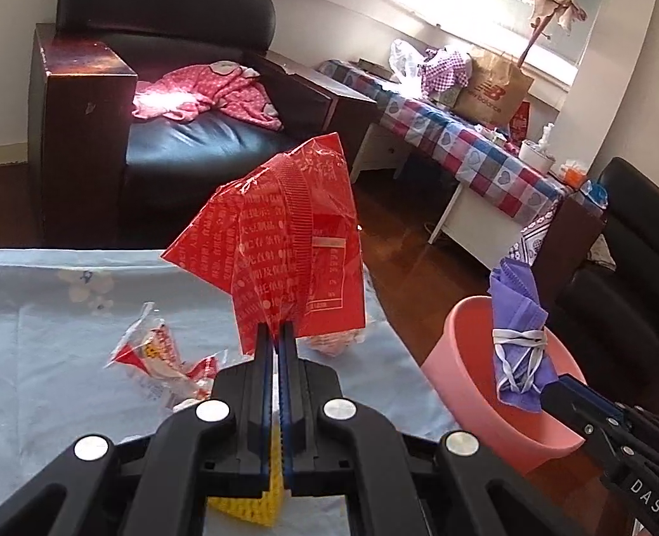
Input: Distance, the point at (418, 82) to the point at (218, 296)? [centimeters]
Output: about 173.4 centimeters
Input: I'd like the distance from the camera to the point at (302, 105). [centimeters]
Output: about 108.6 centimeters
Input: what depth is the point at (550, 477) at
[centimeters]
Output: about 91.6 centimeters
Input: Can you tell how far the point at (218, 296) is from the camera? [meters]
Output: about 0.358 meters
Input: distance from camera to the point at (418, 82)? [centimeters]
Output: about 172.1 centimeters
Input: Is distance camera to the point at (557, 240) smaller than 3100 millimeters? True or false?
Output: true
